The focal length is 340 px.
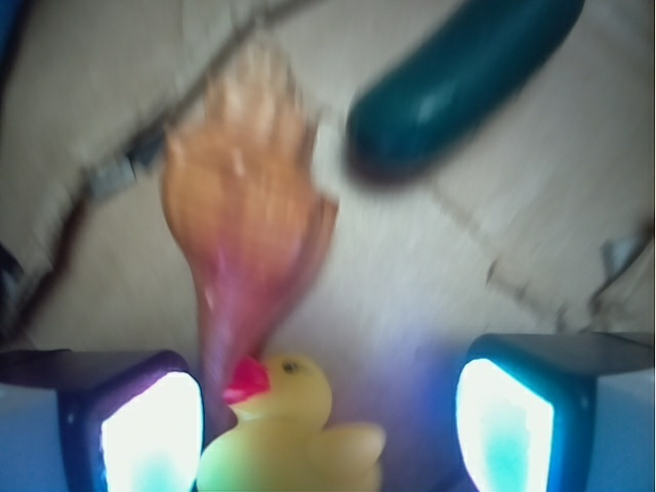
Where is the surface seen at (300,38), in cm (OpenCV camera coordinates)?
(-0.3, -5.3, 8.1)

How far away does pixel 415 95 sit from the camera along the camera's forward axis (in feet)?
0.210

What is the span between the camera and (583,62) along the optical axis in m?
0.079

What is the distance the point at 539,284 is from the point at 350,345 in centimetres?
4.5

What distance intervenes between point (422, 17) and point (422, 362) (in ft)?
0.275

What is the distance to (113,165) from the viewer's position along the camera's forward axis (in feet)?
0.250

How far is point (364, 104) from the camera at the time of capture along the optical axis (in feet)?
0.225

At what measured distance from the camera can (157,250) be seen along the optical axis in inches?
2.98

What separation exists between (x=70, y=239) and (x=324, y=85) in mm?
70

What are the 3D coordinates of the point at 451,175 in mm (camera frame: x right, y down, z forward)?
(32, -17, 77)

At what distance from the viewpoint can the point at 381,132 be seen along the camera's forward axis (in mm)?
66

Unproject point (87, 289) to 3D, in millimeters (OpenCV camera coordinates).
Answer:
(-52, 9, 75)

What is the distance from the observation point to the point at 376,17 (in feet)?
0.269

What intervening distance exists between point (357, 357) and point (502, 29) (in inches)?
2.90

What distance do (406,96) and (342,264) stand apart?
0.120 ft

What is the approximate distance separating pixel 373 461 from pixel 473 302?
4.0 cm

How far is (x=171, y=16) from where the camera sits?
8.2 cm

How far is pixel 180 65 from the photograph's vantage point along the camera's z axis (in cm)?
8.0
